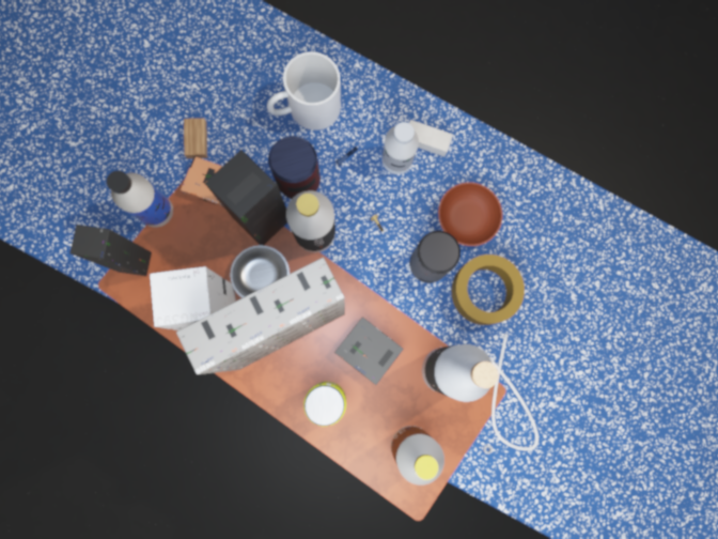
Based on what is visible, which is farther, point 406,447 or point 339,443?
point 339,443

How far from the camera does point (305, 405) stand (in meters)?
0.86

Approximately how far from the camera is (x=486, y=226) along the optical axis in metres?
1.02

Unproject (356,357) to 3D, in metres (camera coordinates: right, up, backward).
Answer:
(-0.004, -0.140, -0.958)

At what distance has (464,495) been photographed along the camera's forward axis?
6.034ft

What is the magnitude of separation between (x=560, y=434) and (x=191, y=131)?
0.79 m

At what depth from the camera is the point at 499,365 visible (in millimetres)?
985

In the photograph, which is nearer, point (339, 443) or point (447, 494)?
point (339, 443)

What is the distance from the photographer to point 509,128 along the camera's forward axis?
2016mm

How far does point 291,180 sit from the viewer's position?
3.004 ft

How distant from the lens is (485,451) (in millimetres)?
961

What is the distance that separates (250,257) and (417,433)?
1.278 ft

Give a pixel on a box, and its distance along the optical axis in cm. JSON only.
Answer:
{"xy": [110, 250], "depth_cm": 84.4}

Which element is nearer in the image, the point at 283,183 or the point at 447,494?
the point at 283,183

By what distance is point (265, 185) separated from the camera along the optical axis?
0.81 metres

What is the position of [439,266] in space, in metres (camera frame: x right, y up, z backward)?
(0.120, 0.004, -0.887)

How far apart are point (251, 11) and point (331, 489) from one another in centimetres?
135.9

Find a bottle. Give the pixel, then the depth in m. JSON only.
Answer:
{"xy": [400, 149], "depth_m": 0.933}

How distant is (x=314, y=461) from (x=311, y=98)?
1190mm
